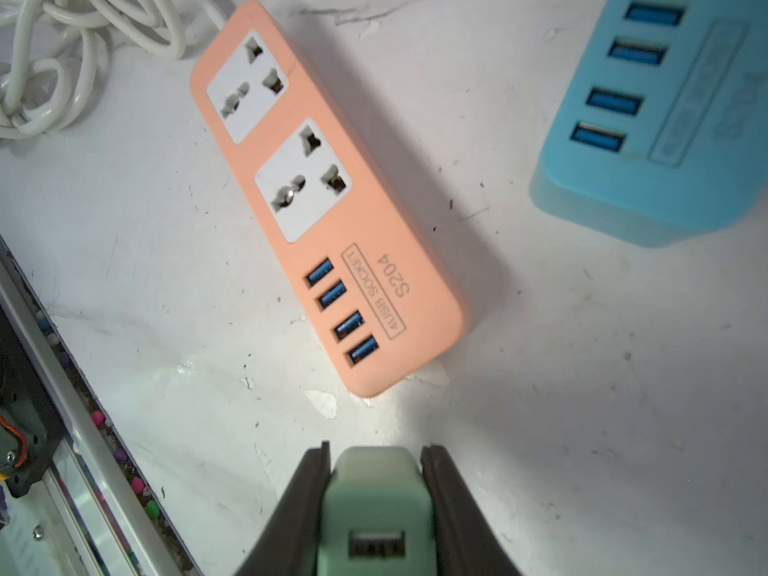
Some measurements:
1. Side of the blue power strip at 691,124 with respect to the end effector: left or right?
right
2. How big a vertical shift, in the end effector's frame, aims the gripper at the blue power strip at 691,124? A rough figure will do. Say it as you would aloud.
eighty-five millimetres up
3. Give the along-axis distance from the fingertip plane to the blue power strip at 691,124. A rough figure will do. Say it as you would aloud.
twenty-six millimetres
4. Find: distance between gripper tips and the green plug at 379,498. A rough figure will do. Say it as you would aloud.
twenty-four millimetres
